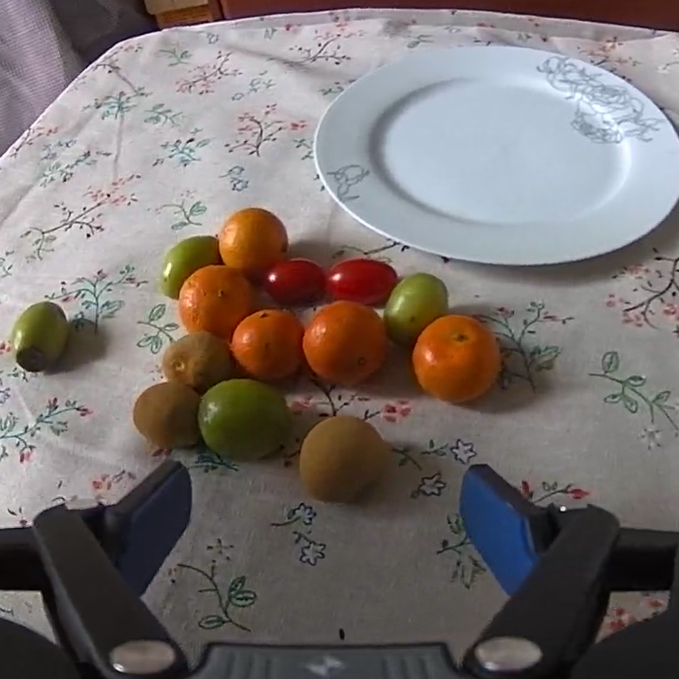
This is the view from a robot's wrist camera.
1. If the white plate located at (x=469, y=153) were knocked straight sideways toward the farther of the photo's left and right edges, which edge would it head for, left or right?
left
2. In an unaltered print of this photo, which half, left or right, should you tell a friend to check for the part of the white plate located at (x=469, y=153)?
right
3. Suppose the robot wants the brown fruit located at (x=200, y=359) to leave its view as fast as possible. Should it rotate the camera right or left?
right
